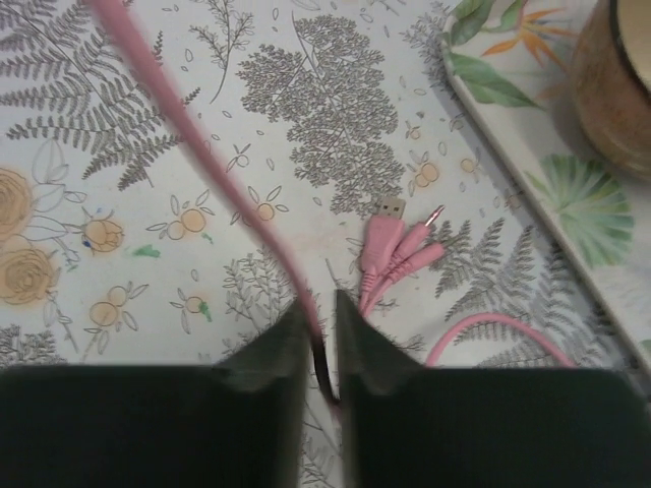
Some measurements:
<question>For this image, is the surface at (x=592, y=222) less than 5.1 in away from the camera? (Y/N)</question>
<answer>N.</answer>
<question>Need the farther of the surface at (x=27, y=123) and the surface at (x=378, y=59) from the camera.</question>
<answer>The surface at (x=378, y=59) is further away.</answer>
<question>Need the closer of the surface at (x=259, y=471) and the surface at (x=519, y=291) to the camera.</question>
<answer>the surface at (x=259, y=471)</answer>
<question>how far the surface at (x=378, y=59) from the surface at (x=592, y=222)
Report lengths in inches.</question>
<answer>About 6 in.</answer>
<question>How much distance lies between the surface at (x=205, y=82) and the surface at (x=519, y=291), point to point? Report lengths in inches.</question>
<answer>Somewhere around 8 in.</answer>
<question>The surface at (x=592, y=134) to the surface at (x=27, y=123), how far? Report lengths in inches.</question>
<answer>I get 12 in.</answer>
